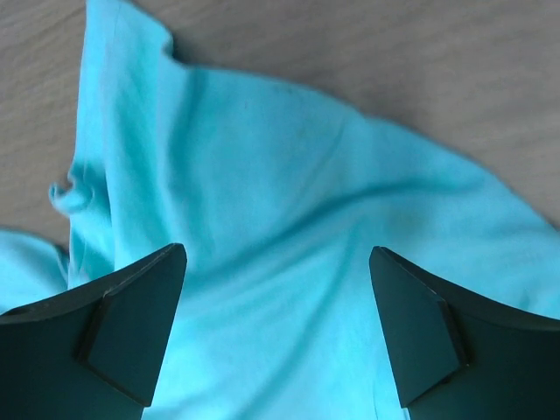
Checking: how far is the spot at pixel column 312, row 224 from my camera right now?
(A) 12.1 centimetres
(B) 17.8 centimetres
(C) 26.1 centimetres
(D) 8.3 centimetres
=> (B)
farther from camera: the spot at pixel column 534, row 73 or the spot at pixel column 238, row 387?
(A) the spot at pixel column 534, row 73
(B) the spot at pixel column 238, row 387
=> (B)
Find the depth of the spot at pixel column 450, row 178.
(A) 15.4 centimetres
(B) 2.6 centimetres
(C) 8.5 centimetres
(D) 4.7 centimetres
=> (A)
